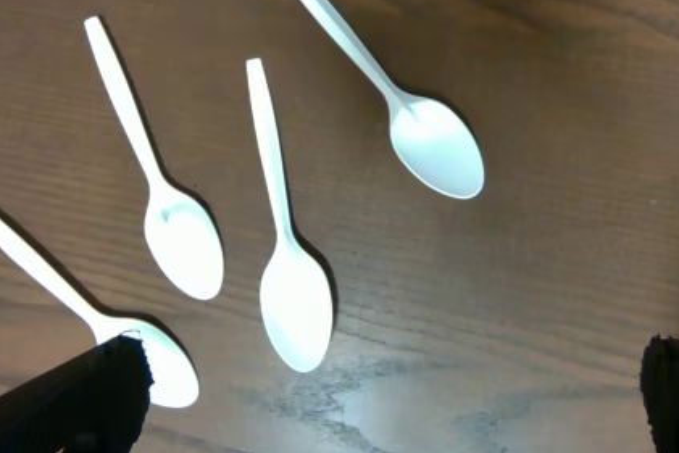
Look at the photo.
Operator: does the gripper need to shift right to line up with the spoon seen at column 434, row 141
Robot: yes
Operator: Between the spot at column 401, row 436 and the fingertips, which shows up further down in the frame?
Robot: the spot at column 401, row 436
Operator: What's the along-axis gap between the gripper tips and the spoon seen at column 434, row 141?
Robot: 186 mm
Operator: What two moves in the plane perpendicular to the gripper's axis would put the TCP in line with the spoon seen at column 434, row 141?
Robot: right by 24 mm / down by 30 mm
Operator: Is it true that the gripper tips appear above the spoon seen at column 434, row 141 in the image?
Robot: no
